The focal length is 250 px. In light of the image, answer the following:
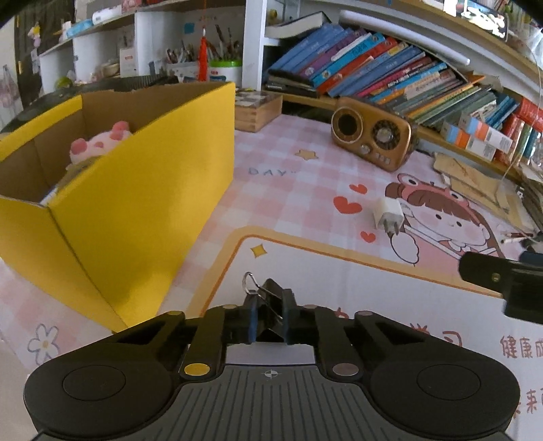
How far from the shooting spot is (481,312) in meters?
0.178

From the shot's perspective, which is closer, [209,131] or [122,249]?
[122,249]

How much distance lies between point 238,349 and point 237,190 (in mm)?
178

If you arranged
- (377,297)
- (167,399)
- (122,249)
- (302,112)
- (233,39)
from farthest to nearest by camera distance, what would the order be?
(233,39) > (302,112) > (377,297) > (122,249) > (167,399)

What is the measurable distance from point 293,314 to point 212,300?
9.4cm

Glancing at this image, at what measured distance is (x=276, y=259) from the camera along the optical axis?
0.211m

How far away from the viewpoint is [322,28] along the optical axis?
0.422 meters

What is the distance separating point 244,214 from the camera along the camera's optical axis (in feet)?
0.817

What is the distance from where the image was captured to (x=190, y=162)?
17.3 centimetres

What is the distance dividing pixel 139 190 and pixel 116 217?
0.022m

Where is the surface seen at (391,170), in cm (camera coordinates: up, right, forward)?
(9.7, 18.0, 34.6)

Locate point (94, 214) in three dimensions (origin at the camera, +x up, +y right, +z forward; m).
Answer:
(0.009, -0.076, 0.089)

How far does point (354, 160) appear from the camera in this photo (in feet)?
1.190

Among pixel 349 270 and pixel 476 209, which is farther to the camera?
pixel 476 209

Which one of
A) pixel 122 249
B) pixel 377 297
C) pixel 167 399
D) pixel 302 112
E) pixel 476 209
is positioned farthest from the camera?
pixel 302 112

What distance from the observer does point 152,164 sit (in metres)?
0.126

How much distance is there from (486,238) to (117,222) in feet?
1.326

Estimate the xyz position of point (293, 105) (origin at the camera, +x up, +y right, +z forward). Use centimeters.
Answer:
(29.4, 4.6, 52.5)

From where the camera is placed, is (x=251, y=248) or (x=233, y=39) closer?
(x=251, y=248)

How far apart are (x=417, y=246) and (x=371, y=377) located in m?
0.227

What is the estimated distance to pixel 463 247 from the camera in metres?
0.245

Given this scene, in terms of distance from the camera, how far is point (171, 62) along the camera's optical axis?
24.16 inches

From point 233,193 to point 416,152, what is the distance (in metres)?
0.395
